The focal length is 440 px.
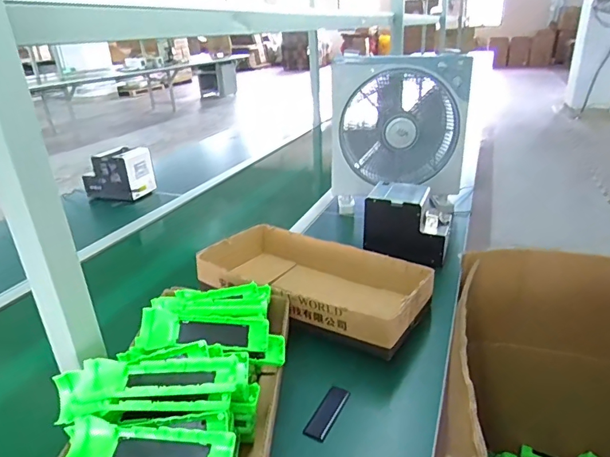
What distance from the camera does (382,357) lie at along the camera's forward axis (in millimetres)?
688

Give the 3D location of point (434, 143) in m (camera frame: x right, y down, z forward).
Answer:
(0.368, -0.241, 1.231)

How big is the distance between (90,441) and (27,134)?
31.1 centimetres

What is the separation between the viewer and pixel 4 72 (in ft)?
1.34

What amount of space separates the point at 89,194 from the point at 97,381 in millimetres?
1144

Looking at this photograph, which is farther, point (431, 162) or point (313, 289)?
point (431, 162)

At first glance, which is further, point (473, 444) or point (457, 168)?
point (457, 168)

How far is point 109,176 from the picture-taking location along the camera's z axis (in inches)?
55.83

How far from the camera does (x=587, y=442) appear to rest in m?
1.18

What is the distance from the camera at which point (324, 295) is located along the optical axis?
922mm

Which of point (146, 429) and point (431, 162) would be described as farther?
point (431, 162)

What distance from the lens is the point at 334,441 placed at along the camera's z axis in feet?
2.11

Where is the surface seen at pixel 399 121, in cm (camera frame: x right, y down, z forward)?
(25.8, -29.3, 118.4)

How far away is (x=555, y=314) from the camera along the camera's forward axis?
97.6cm

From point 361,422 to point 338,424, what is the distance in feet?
0.11

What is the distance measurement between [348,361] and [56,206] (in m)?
0.46

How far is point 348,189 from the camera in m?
1.27

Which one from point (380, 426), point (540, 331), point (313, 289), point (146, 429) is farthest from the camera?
point (540, 331)

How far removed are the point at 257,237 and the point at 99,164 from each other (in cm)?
73.5

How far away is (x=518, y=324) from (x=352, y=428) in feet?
1.99

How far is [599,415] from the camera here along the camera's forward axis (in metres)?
1.11

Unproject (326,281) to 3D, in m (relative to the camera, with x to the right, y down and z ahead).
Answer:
(0.047, 0.113, 0.946)

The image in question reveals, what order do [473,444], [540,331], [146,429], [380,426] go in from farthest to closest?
[540,331]
[380,426]
[473,444]
[146,429]
